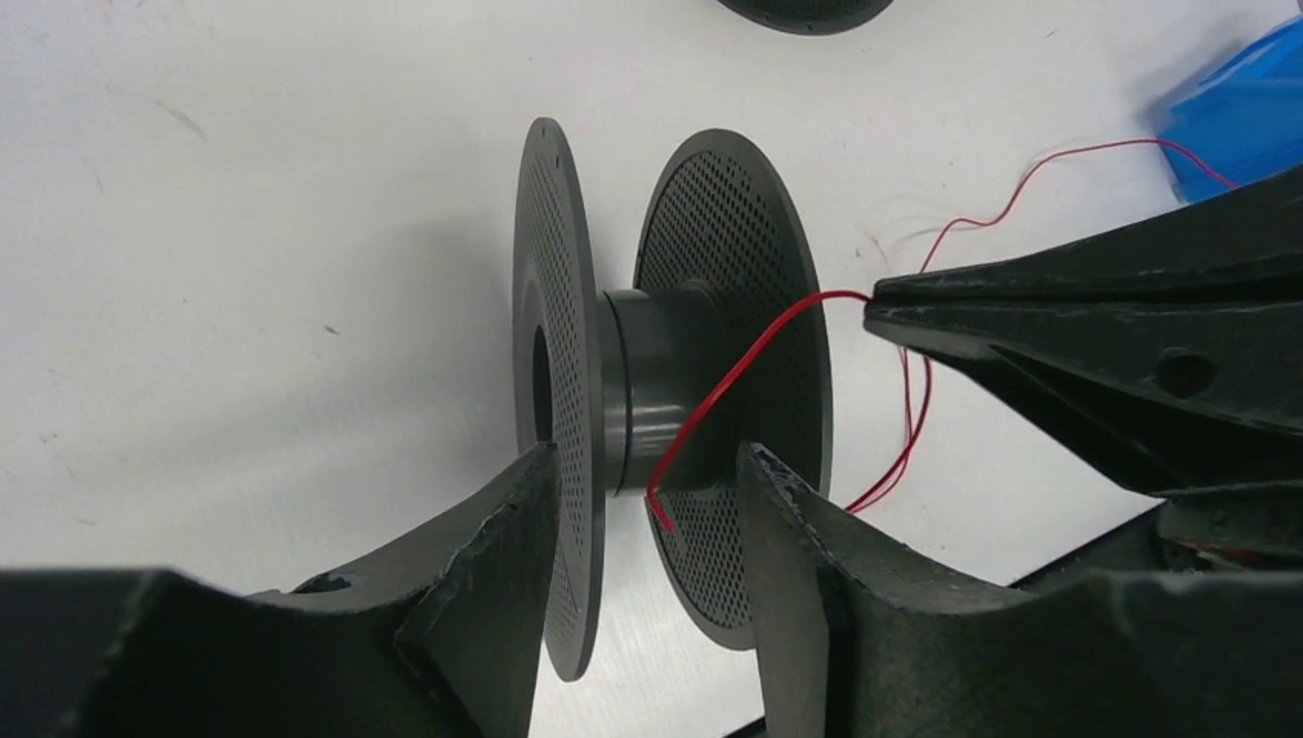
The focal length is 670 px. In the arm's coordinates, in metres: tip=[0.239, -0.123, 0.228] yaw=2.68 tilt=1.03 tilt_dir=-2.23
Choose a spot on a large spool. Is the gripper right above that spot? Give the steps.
Large spool: at (621, 352)
Where the gripper would land: (530, 456)
Error right in the image ≈ 0.010 m
Error up in the image ≈ 0.033 m
Image right, in the arm's axes = (cos(yaw), sin(yaw)) = (cos(2.68), sin(2.68)) = (-0.895, 0.445)
Image up, in the arm's axes = (-sin(yaw), cos(yaw)) = (-0.445, -0.895)
Move = error right × image right + error up × image up = 0.010 × (-0.895, 0.445) + 0.033 × (-0.445, -0.895) = (-0.024, -0.025) m
Goal = tip + move = (0.239, -0.123) + (-0.024, -0.025) = (0.215, -0.148) m
Length of the move = √((-0.024)² + (-0.025)²) = 0.035 m
Lined up (within 0.02 m)? 0.035 ≥ 0.02, so no
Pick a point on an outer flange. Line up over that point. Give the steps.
Outer flange: at (726, 246)
Where the gripper would land: (530, 456)
Error right in the image ≈ 0.044 m
Error up in the image ≈ 0.070 m
Image right, in the arm's axes = (cos(yaw), sin(yaw)) = (cos(2.68), sin(2.68)) = (-0.895, 0.445)
Image up, in the arm's axes = (-sin(yaw), cos(yaw)) = (-0.445, -0.895)
Move = error right × image right + error up × image up = 0.044 × (-0.895, 0.445) + 0.070 × (-0.445, -0.895) = (-0.071, -0.043) m
Goal = tip + move = (0.239, -0.123) + (-0.071, -0.043) = (0.168, -0.166) m
Length of the move = √((-0.071)² + (-0.043)²) = 0.083 m
Lined up before the move (within 0.02 m)? 0.083 ≥ 0.02, so no
